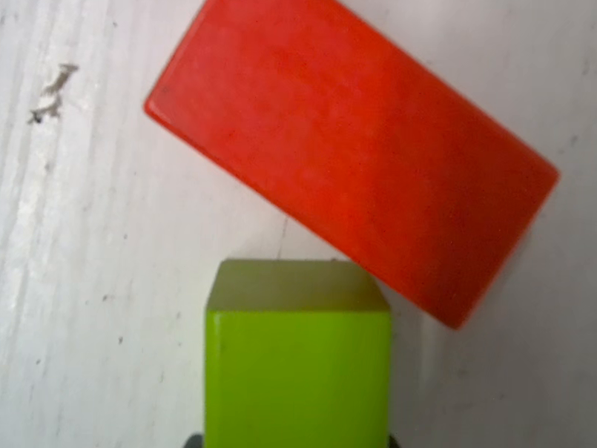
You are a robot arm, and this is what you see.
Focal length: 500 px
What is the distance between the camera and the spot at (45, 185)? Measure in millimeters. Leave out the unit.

101

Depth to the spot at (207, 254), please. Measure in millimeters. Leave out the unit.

106

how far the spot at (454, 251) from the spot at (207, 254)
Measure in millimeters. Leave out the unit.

51

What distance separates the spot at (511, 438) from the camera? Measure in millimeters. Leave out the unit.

118

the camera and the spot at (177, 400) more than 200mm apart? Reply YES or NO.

NO

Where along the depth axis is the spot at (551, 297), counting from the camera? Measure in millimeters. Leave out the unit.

113

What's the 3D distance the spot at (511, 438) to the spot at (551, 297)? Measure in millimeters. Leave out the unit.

32

